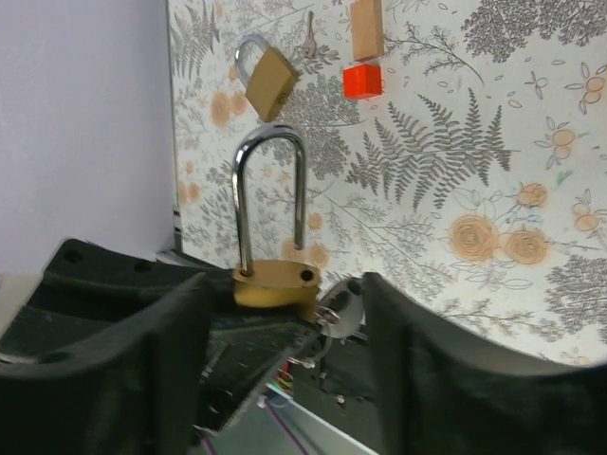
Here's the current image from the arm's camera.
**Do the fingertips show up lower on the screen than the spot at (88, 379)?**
no

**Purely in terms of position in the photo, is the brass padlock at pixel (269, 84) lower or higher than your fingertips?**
higher

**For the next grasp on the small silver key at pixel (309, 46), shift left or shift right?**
right

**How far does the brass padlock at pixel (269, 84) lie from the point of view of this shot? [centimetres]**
45.2 cm

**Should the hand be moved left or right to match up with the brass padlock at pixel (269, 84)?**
left

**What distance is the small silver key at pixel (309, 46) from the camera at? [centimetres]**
42.4 cm

